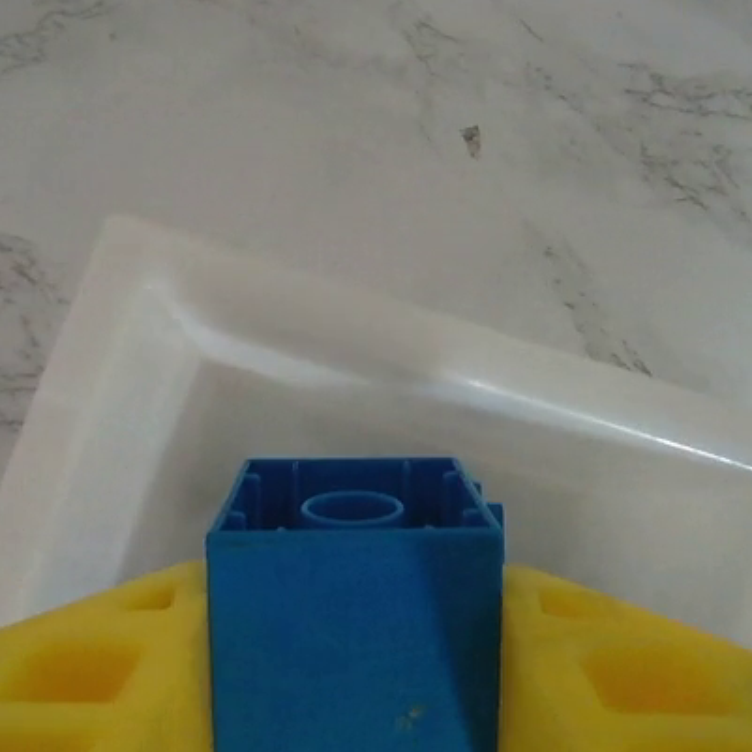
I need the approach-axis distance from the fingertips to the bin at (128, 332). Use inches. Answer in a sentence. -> Moving straight along its axis, the tool tip reaches the level of the bin at (128, 332) after 1.3 in.
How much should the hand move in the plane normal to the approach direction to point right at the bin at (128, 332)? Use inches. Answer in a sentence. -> The in-plane displacement from the gripper axis to the bin at (128, 332) amounts to 1.4 in left and 0.9 in up.
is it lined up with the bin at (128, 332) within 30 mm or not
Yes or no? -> no
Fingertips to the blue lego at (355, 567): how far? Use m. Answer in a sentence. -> The blue lego at (355, 567) sits 0.018 m from the gripper's fingertips.
